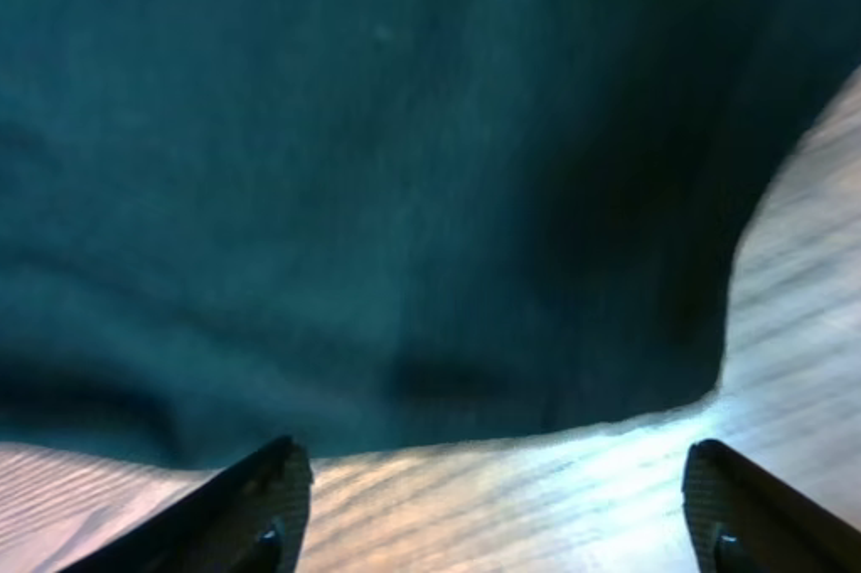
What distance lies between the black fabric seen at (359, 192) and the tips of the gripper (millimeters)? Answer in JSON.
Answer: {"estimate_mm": 83}
